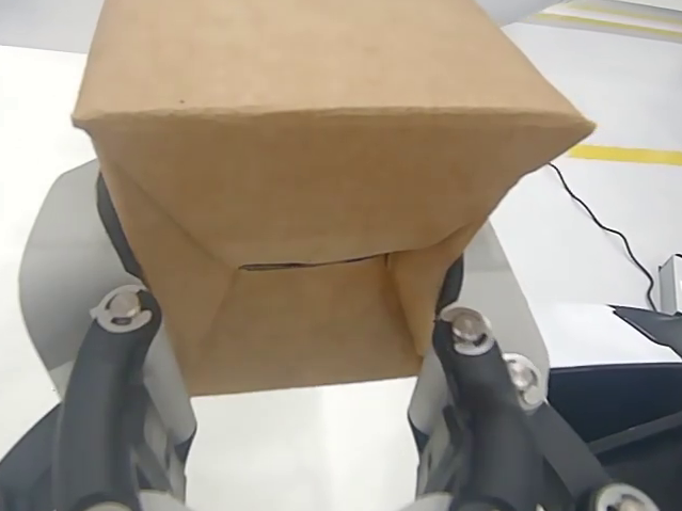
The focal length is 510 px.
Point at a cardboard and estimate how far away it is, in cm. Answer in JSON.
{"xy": [307, 126], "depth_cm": 7.3}
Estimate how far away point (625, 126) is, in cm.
212.7
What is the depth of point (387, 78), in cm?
7.9
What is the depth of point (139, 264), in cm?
9.7
